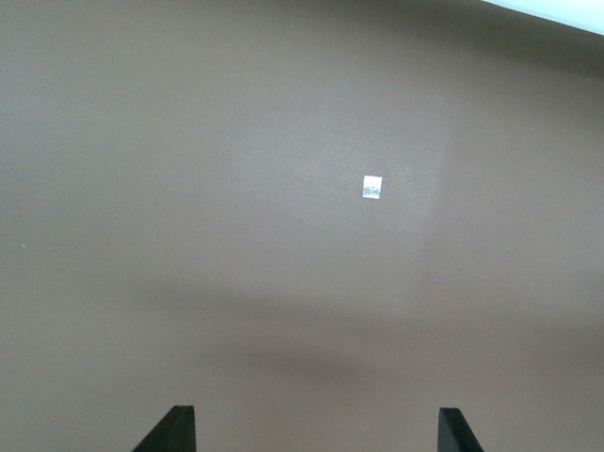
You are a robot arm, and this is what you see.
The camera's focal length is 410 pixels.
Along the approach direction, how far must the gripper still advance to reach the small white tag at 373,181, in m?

About 0.42m

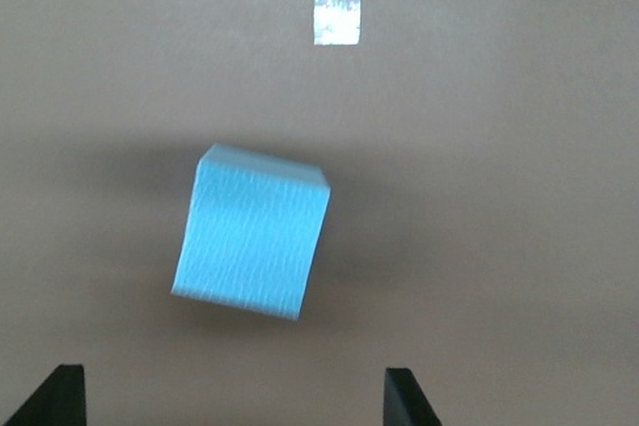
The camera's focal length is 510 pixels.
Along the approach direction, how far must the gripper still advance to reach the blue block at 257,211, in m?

About 0.07m

